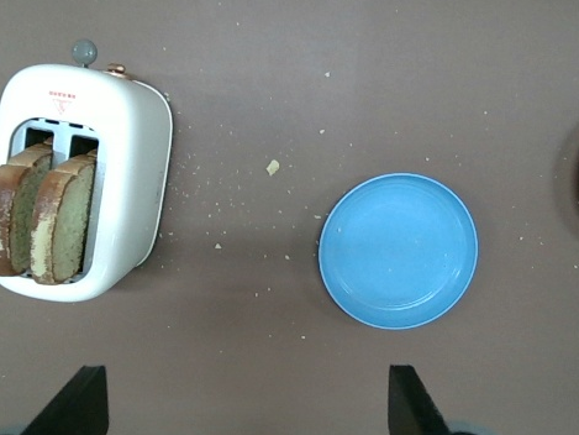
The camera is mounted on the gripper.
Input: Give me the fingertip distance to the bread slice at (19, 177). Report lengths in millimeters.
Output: 310 mm from the fingertips.
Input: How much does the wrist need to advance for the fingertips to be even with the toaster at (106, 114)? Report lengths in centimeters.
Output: Still 27.7 cm.
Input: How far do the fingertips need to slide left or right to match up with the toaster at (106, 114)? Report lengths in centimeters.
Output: Best guess: 14.6 cm left.
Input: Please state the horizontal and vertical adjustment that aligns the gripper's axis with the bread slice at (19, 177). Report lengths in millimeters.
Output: You'd move 202 mm left and 56 mm up.
